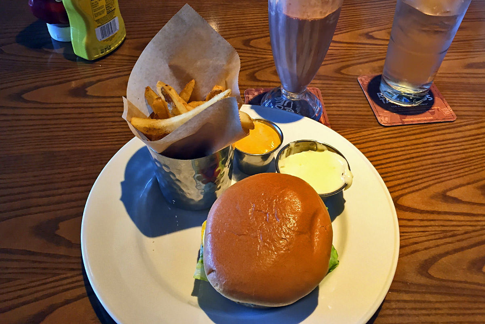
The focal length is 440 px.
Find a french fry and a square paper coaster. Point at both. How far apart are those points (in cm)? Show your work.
French fry: pixel (173, 121), depth ≈ 35.0 cm
Square paper coaster: pixel (404, 112), depth ≈ 51.1 cm
Gap in the image plane ≈ 24.2 cm
Depth gap = 51.1 - 35.0 = 16.1 cm
Straight-line distance = √(gap in the image plane² + depth gap²) = √(24.2² + 16.1²) = 29.1 cm
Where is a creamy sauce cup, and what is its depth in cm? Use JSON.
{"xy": [315, 148], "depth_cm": 43.4}
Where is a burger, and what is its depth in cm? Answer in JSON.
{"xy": [266, 241], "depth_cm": 32.4}
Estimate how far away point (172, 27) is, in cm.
39.7
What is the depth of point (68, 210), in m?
0.40
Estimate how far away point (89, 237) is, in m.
0.36
